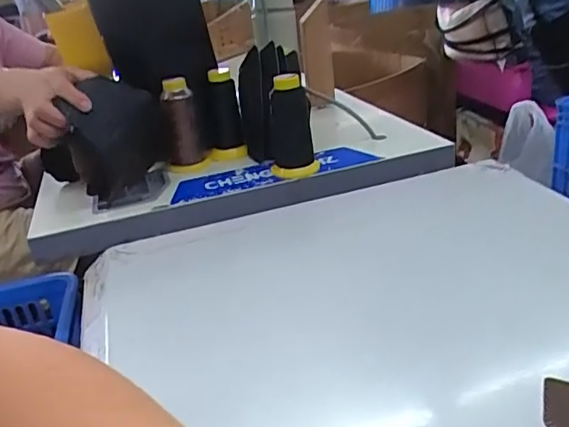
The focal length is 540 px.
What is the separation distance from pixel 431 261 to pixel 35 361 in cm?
47.1

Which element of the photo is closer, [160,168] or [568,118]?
[160,168]

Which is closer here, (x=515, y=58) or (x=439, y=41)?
(x=515, y=58)

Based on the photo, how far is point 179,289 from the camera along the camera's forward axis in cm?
58.4

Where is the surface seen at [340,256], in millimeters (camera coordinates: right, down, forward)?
(63, 48, 600)

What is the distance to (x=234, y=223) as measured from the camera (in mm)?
598

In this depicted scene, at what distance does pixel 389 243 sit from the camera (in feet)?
1.981

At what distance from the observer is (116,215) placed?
0.611 meters

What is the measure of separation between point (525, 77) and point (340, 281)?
1.240 metres

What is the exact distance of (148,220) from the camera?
603 mm

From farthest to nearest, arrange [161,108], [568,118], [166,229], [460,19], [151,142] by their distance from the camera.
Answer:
[460,19] > [568,118] > [151,142] > [161,108] > [166,229]

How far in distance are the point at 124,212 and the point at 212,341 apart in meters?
0.184

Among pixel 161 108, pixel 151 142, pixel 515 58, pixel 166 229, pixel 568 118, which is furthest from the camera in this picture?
pixel 515 58

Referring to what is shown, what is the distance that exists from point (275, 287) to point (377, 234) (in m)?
0.128

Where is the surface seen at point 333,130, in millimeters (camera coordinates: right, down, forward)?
(76, -129, 832)

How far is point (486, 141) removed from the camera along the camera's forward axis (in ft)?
6.042

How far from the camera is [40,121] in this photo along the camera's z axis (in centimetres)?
58.4

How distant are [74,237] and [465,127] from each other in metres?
1.580

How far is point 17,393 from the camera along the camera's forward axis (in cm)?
24.1

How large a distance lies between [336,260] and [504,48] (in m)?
1.216

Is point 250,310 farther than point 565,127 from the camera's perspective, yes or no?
No

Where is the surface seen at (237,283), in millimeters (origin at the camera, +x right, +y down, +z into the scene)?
(-52, 76, 584)

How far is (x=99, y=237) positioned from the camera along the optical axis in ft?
1.964
